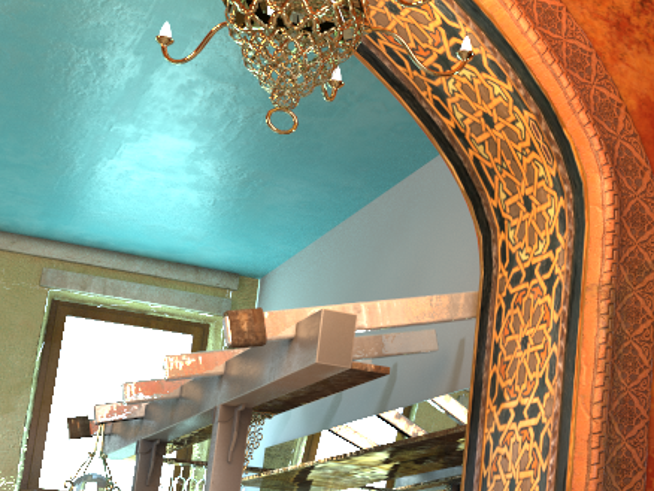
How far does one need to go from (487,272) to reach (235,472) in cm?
194

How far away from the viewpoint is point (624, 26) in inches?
230

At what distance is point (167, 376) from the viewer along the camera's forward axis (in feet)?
24.3

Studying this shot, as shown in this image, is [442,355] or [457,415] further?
[442,355]

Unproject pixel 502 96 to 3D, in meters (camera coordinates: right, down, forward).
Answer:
(0.81, -0.70, 5.96)

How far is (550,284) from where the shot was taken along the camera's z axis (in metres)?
5.82

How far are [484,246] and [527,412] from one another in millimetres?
1111

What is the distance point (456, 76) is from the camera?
6151 millimetres

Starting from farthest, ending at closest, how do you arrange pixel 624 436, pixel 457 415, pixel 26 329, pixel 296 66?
pixel 26 329 → pixel 457 415 → pixel 624 436 → pixel 296 66

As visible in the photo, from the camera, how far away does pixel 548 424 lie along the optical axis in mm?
5558

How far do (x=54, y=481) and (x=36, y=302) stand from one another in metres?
1.68

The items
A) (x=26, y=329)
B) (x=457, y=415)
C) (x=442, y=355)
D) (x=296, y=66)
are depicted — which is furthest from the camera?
(x=26, y=329)

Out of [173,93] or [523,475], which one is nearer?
[523,475]

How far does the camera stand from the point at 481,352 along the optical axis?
6.39 metres

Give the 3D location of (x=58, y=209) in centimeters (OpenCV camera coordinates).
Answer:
(-226, -29, 1159)

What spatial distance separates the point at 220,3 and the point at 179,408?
2647mm

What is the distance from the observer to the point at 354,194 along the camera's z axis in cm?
1026

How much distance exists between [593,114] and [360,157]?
3866 mm

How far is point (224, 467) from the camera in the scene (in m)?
7.35

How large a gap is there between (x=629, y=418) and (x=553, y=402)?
14.2 inches

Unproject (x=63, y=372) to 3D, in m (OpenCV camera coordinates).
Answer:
(-2.42, 1.22, 12.56)

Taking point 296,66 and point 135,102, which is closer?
point 296,66

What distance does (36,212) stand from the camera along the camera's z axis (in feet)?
38.6
